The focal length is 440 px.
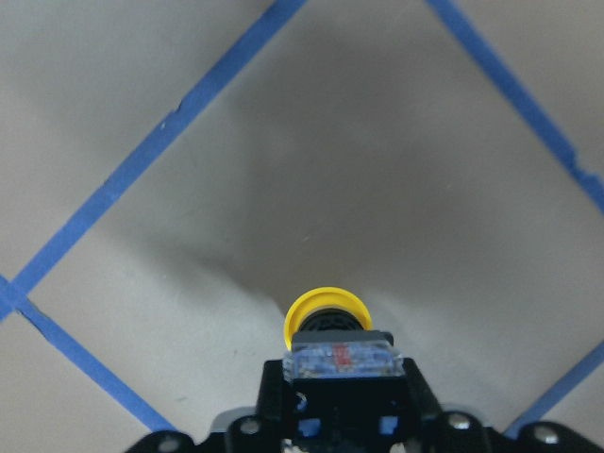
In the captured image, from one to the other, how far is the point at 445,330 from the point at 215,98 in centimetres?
16.1

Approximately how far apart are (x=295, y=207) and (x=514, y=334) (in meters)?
0.131

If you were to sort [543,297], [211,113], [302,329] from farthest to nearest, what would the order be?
[543,297] > [211,113] > [302,329]

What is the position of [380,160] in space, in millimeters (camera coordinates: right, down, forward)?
(36, -31, 210)

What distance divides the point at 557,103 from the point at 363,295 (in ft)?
0.433

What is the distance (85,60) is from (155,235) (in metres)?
0.085

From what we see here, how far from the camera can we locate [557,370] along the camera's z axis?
230mm

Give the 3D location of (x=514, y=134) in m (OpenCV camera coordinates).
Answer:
(0.101, -0.044, 0.211)

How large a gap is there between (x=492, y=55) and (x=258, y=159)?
12.0cm

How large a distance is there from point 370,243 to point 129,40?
5.75 inches

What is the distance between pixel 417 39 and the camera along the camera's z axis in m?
0.202

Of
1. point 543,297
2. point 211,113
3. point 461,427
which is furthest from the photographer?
point 543,297

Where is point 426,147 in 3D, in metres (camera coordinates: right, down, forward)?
(0.058, -0.038, 0.210)

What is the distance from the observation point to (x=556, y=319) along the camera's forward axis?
226 mm

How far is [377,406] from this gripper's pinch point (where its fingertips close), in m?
0.033

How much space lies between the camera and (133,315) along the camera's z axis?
0.705 feet

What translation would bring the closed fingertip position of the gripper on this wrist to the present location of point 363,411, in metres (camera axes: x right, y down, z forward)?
(0.005, -0.003, -0.031)

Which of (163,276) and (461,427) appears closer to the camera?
(461,427)

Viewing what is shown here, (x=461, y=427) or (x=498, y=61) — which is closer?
(x=461, y=427)

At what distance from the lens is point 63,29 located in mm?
194

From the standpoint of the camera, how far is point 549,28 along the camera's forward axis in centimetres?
20.4

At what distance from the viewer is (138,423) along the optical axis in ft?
0.731

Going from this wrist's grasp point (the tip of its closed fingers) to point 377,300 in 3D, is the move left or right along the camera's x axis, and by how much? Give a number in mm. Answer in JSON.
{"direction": "right", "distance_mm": 24}

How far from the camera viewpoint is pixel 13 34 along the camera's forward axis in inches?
7.63

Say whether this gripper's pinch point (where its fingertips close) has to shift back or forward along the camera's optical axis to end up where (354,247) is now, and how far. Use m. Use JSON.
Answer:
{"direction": "forward", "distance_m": 0.055}

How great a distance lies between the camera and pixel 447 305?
0.728ft

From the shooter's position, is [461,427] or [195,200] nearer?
[461,427]
